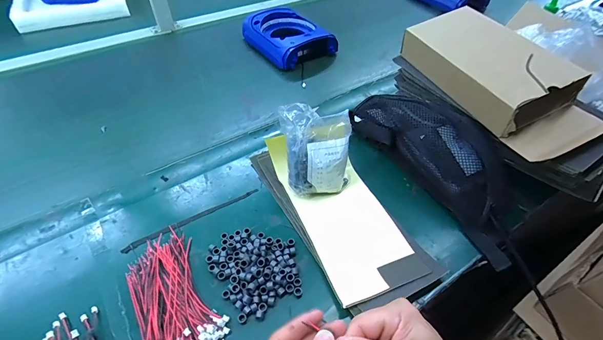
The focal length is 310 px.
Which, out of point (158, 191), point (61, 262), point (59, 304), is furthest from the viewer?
point (158, 191)

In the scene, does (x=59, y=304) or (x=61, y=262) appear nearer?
(x=59, y=304)

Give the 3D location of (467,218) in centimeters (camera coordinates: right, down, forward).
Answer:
(23.5, 6.8, 44.2)

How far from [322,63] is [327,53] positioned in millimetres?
27

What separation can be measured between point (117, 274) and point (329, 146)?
12.65 inches

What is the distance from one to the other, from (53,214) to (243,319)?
0.329 m

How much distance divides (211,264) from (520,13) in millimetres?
745

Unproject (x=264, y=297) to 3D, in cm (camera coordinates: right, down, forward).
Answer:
(-4.3, 15.1, 37.0)

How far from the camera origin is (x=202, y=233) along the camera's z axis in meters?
0.435

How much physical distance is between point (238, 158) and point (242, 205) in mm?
100

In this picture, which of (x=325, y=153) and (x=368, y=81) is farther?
(x=368, y=81)

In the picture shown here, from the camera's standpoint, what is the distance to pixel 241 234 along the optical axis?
0.429m

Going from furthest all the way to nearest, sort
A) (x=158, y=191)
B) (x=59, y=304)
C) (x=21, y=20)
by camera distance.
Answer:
(x=21, y=20) > (x=158, y=191) > (x=59, y=304)

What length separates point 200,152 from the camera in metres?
0.553

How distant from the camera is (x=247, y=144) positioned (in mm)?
565

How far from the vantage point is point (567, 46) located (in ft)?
1.465

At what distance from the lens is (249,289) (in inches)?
14.64

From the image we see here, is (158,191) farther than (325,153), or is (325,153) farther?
(158,191)

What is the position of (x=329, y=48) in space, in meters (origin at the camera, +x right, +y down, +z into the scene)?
(0.069, -0.303, 0.777)

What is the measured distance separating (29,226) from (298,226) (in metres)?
0.380

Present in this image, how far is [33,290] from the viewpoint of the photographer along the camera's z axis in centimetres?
38.0

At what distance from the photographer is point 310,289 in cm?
39.1

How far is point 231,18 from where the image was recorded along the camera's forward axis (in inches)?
33.22
